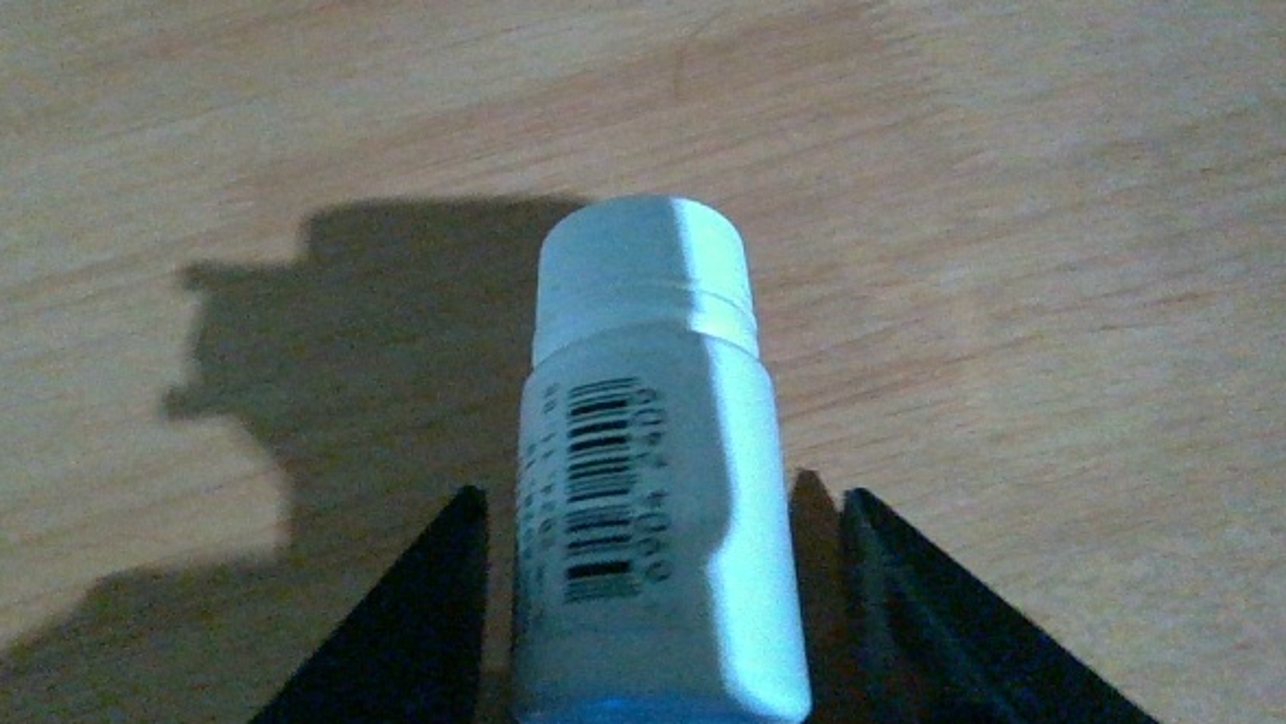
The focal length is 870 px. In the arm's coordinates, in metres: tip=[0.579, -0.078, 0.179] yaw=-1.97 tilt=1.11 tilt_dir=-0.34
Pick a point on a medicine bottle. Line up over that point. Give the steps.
Medicine bottle: pixel (652, 515)
Where the gripper would land: (654, 520)
Offset right in the image ≈ 0.001 m
Offset up in the image ≈ -0.005 m
Image right, in the arm's axes = (cos(yaw), sin(yaw)) = (cos(-1.97), sin(-1.97)) = (-0.389, -0.921)
Image up, in the arm's axes = (-sin(yaw), cos(yaw)) = (0.921, -0.389)
Move = offset right × image right + offset up × image up = 0.001 × (-0.389, -0.921) + (-0.005) × (0.921, -0.389) = (-0.005, 0.001) m
Target = tip + move = (0.579, -0.078) + (-0.005, 0.001) = (0.574, -0.077) m
Length of the move = √((-0.005)² + 0.001²) = 0.005 m
Lined up already (within 0.02 m)? 0.005 < 0.02, so yes
